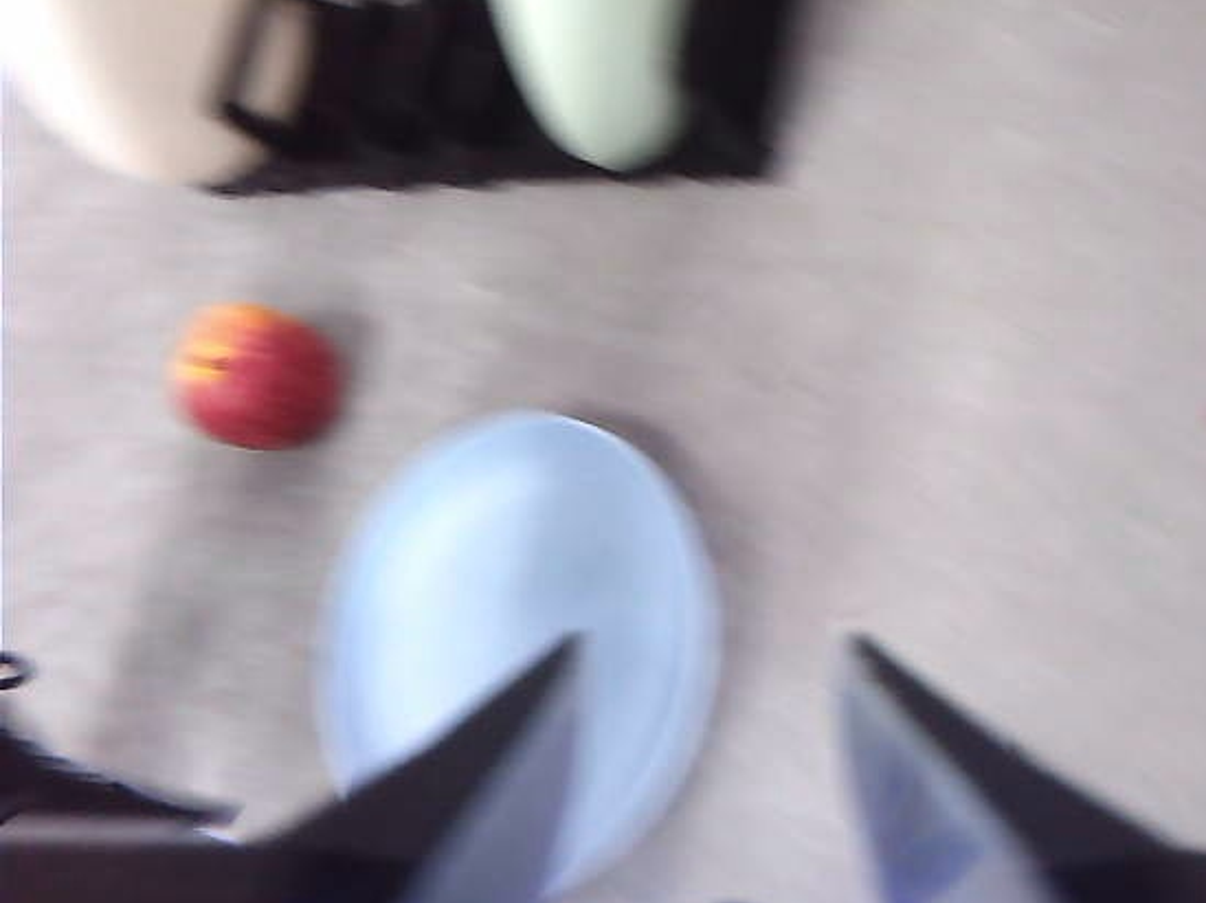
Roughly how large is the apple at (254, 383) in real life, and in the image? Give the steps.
Physical size ≈ 7.0 cm
Endpoints: (228, 441), (287, 316)
Size in the image = √((287 − 228)² + (441 − 316)²) = 138 px
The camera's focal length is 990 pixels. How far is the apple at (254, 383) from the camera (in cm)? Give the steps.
Depth = focal length × physical size ÷ size in the image = 990 × 7.0 ÷ 138 = 50.2 cm
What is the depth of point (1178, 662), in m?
0.33
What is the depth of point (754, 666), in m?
0.40
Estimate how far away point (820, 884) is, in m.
0.36
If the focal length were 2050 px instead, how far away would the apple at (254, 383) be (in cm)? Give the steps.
Depth = focal length × physical size ÷ size in the image = 2050 × 7.0 ÷ 138 = 104.0 cm
